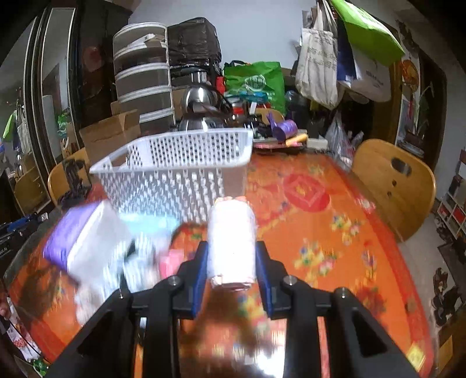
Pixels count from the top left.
Scanning this photo from bottom to top, which of the white roll at 232,246 or the steel kettle at 200,108 do you reach last?
Answer: the steel kettle
If this scene were split into depth-ordered layers for compositing, would the layer for the steel kettle at 200,108 sit below the layer for the white roll at 232,246?
Answer: yes
In image coordinates where y increases downward, which object has the bigger y value: the white roll at 232,246 or the steel kettle at 200,108?
Answer: the white roll
If the two objects were slid sideways until they lined up along the camera's line of sight, which would be blocked from view, the steel kettle at 200,108 or the white roll at 232,246?
Answer: the steel kettle
